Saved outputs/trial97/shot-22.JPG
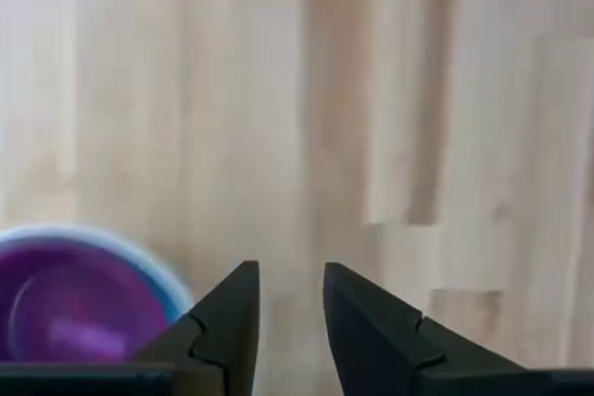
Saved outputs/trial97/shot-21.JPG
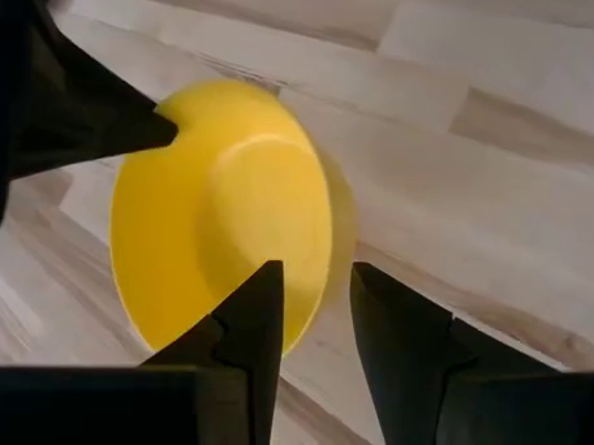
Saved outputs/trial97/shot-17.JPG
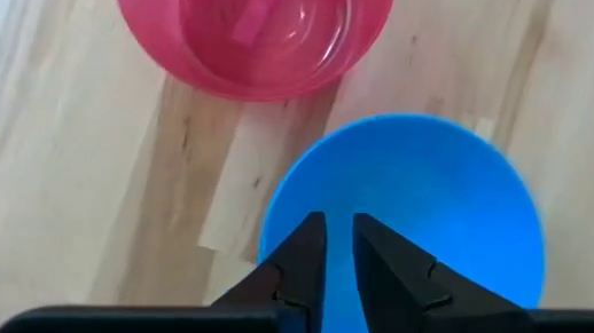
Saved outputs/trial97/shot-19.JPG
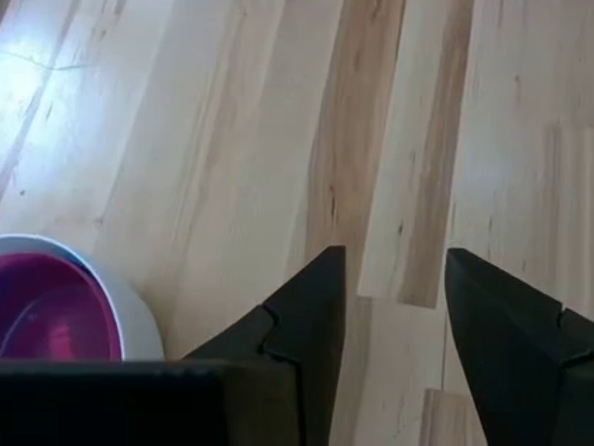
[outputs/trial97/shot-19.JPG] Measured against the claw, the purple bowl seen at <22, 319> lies left.
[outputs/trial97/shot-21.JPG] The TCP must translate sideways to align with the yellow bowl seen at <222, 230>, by 4.1 centimetres left.
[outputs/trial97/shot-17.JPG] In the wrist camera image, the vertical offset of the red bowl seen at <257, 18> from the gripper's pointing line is 6.4 centimetres up.
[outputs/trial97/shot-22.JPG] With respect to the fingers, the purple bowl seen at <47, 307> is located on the left.
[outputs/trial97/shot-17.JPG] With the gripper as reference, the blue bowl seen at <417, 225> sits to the right.
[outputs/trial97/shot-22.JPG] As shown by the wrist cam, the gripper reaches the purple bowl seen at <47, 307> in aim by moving down.
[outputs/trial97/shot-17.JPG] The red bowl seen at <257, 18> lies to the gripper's left.
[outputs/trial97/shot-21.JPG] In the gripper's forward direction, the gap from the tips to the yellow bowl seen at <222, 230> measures 10.0 centimetres.
